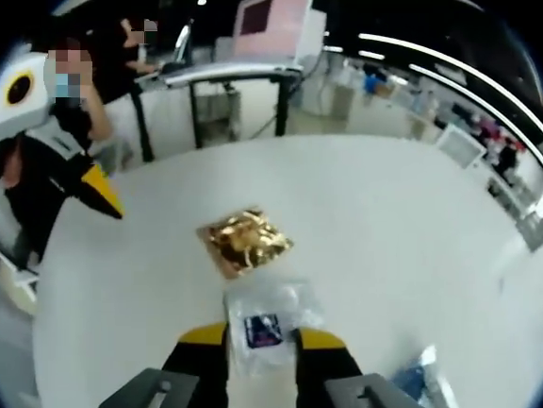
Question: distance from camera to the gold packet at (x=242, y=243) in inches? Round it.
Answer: 7

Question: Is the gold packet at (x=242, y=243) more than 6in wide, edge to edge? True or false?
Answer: False

